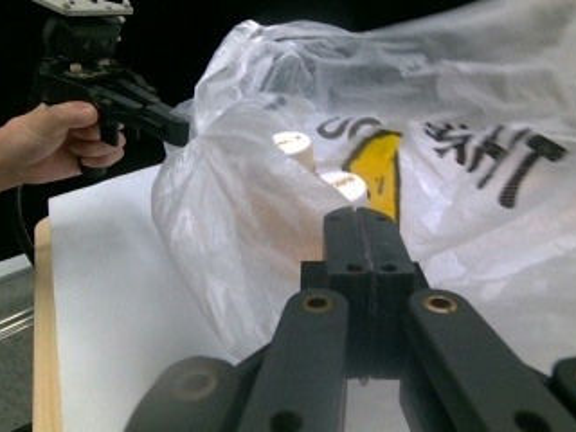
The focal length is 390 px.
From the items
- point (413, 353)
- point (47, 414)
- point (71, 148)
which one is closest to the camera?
point (413, 353)

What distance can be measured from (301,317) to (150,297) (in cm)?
33.8

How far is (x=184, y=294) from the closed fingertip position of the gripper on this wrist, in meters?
0.293

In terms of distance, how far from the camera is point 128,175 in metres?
0.581

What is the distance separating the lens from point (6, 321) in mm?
1400

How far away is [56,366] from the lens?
0.339 m

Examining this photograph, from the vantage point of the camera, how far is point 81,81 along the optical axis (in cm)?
35.6

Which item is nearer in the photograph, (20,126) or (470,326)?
(470,326)

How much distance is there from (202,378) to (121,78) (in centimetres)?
39.4

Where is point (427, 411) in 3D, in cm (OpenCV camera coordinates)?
(2.3, 3.2, 6.2)

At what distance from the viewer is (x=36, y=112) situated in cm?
36.6

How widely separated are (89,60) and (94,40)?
0.020 m

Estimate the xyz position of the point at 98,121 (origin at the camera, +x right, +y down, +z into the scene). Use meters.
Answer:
(-0.167, -0.084, 0.360)

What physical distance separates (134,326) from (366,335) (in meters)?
0.316

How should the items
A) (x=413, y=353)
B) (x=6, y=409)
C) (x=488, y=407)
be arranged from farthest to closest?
(x=6, y=409) → (x=413, y=353) → (x=488, y=407)

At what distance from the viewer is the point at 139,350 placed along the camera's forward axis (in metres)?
0.330

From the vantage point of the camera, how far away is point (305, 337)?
64 mm

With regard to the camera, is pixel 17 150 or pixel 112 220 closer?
pixel 17 150

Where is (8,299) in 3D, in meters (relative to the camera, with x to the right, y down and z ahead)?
(-1.001, 0.301, 1.481)

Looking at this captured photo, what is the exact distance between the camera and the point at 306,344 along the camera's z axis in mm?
63

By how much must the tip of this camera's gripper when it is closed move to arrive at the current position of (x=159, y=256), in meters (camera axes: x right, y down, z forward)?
(-0.152, 0.036, 0.312)

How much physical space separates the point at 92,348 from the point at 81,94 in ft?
0.708

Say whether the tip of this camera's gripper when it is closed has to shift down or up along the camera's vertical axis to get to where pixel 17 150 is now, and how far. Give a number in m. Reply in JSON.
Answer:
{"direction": "up", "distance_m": 0.067}

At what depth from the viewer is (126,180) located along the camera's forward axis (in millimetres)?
572

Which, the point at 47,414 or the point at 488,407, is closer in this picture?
the point at 488,407

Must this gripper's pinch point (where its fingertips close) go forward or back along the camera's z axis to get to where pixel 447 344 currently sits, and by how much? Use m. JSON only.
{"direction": "back", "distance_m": 0.052}
